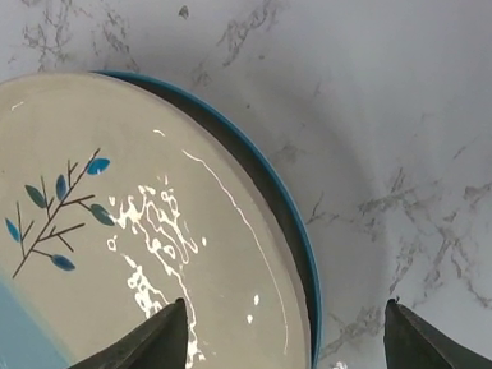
Does the blue-and-cream plate at column 87, row 207 sit on the left-hand side of the gripper in this picture? Yes or no?
=> yes
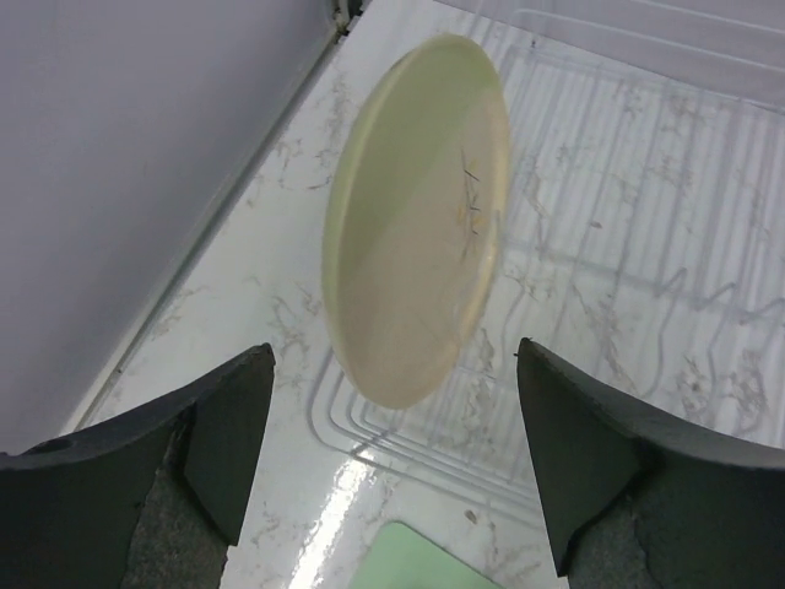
Does the pale yellow-green plate at column 418, row 199 sit on the left-hand side of the gripper in this picture? Yes or no?
=> no
